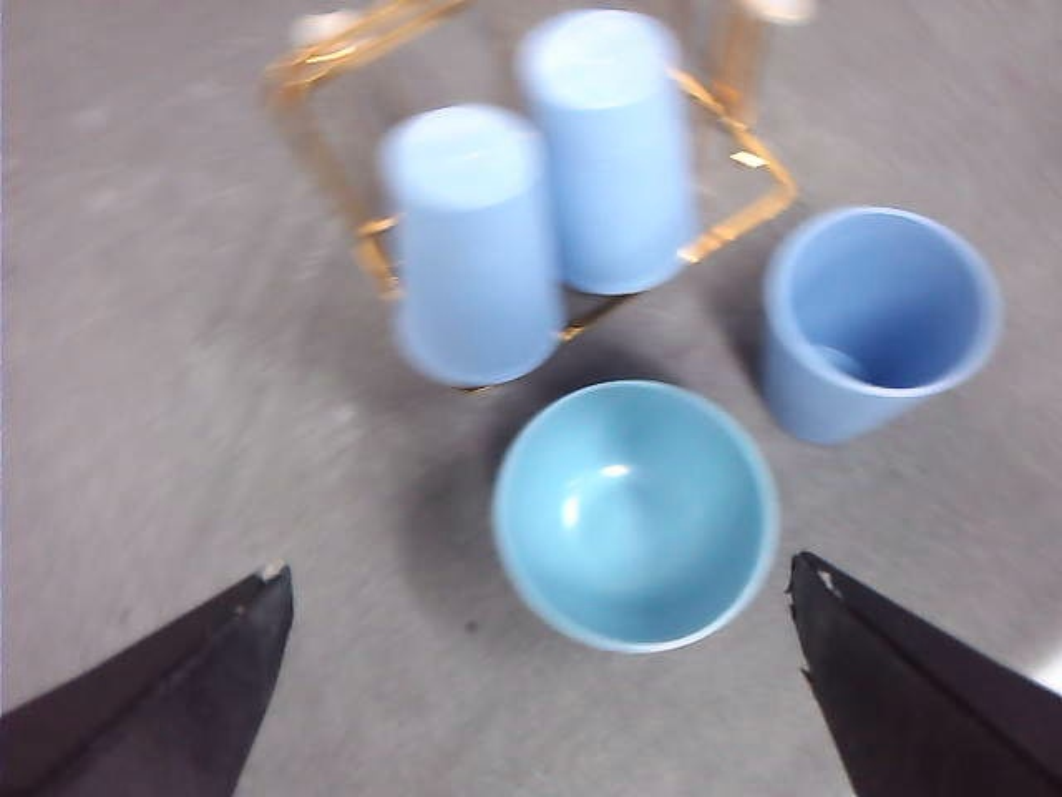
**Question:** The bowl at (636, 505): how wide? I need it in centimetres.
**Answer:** Somewhere near 12.1 cm.

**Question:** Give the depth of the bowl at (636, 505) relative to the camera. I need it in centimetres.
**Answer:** It's 37.6 cm away.

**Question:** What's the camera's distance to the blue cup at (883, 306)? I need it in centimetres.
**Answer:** About 35.4 cm.

